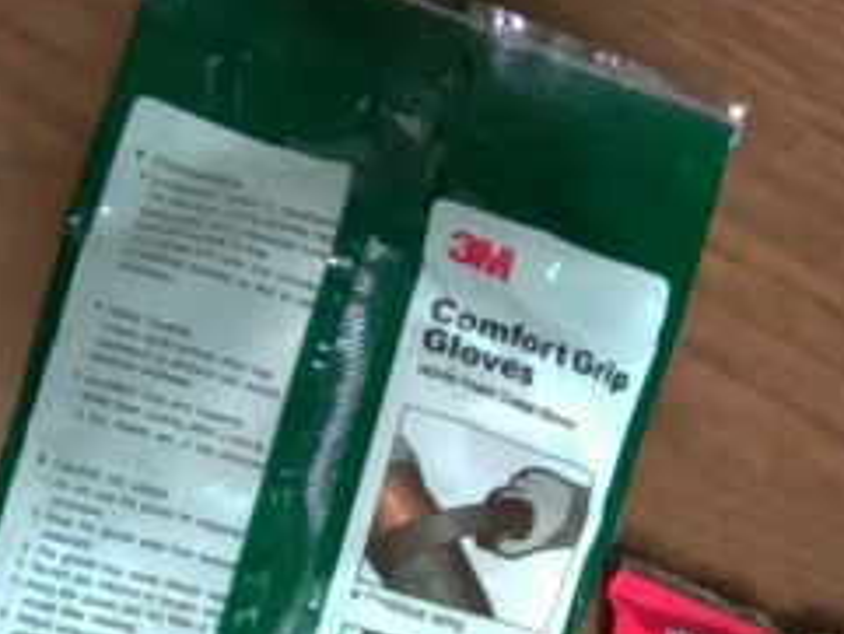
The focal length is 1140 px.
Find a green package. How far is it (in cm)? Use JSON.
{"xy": [386, 225], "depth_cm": 24.7}
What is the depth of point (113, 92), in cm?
24.2
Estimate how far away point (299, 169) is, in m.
0.245
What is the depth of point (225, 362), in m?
0.240
